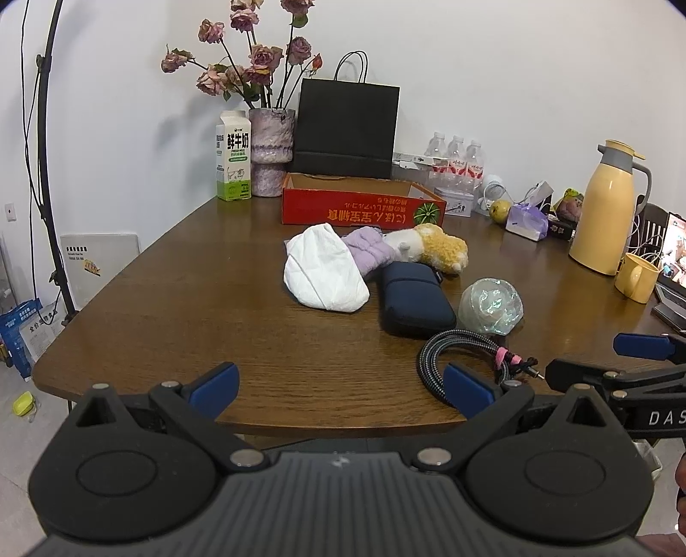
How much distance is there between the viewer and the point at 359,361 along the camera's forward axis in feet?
0.891

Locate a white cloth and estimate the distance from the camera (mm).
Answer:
[322, 274], 344 mm

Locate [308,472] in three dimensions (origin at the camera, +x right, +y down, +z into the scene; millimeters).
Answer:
(-7, 36, 55)

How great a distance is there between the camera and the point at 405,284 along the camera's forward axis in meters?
0.340

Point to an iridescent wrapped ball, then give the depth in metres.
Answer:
(491, 306), 0.278 metres

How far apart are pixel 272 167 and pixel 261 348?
24.47 inches

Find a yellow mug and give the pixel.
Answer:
(637, 277)

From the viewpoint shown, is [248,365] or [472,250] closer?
[248,365]

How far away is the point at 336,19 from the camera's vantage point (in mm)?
672

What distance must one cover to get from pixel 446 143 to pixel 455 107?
0.391 feet

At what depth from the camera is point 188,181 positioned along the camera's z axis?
2.862 ft

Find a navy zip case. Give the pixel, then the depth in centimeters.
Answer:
(414,298), 31.8 centimeters

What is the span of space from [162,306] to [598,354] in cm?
51.5

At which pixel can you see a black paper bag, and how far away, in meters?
[345, 127], 0.732 meters

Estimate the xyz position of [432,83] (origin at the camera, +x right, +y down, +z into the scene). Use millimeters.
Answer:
(264, -587, 770)

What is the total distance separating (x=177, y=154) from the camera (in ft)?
2.724

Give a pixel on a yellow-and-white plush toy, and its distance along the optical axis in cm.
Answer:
(433, 247), 43.7 cm

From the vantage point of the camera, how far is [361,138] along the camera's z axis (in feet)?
2.445

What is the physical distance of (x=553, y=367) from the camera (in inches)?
5.95

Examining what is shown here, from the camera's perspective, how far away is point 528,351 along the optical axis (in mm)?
297

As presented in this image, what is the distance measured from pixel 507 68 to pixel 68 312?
1489mm

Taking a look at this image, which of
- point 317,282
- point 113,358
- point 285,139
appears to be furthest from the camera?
point 285,139

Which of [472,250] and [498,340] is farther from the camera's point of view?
[472,250]
